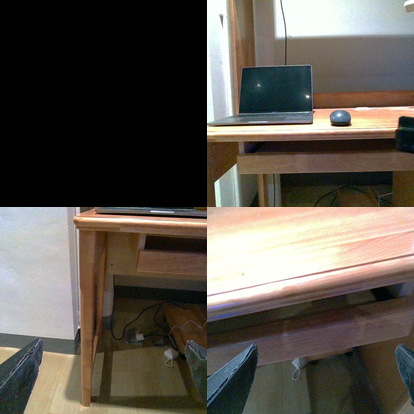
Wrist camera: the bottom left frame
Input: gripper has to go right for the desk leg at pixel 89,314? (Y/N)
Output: N
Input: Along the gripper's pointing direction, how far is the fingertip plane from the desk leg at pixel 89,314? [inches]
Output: 14.2
